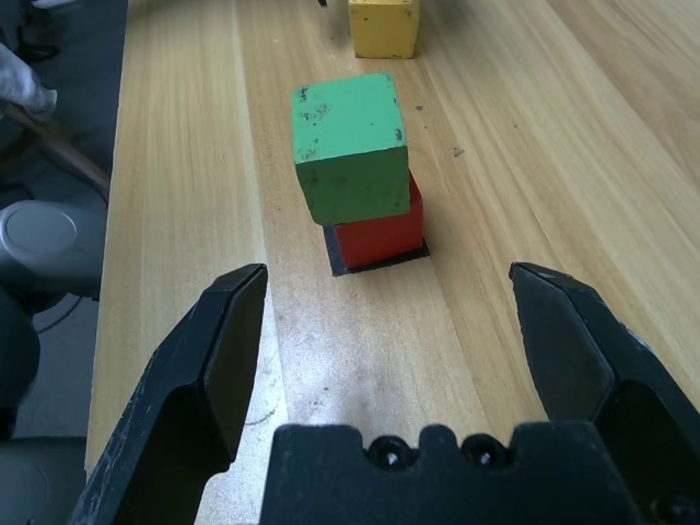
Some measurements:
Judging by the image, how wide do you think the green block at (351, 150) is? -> 4.0 cm.
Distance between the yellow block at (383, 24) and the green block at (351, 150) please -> 16.7 cm.
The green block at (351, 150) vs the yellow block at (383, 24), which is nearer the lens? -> The green block.
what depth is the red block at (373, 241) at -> 20.0 cm.
